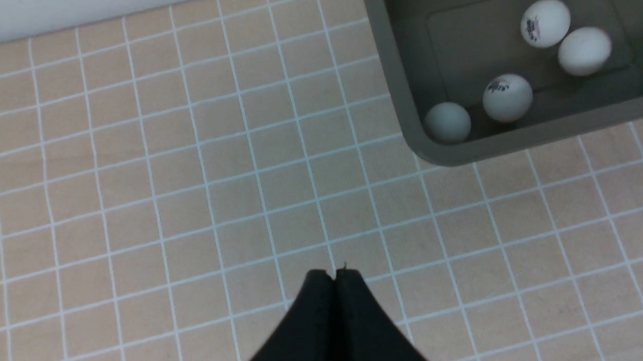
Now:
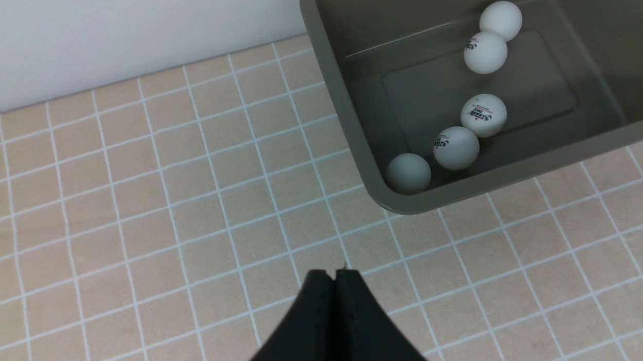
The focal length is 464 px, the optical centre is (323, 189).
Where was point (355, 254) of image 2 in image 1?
[383, 206]
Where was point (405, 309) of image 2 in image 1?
[430, 265]
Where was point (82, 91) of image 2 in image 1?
[110, 18]
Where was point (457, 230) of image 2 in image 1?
[492, 189]
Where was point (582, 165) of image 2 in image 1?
[631, 126]
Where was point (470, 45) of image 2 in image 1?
out of view
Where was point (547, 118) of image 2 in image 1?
[602, 75]
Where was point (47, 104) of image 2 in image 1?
[76, 30]
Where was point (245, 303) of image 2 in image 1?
[270, 247]
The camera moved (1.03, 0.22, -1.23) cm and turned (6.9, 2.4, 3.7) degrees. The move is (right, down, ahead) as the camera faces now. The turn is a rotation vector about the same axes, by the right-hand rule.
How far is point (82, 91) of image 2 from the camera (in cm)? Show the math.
In image 1: (110, 18)
Lens distortion: small
Without the rotation = (110, 18) rotated by (-6.9, -2.4, -3.7) degrees = (85, 91)
Disparity in x = 85 - 82 = 3 px, too small to triangulate
Depth by eye ~ 48.8 cm
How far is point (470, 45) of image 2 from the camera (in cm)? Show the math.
In image 1: out of view, so can't triangulate
Depth by eye ~ 44.7 cm
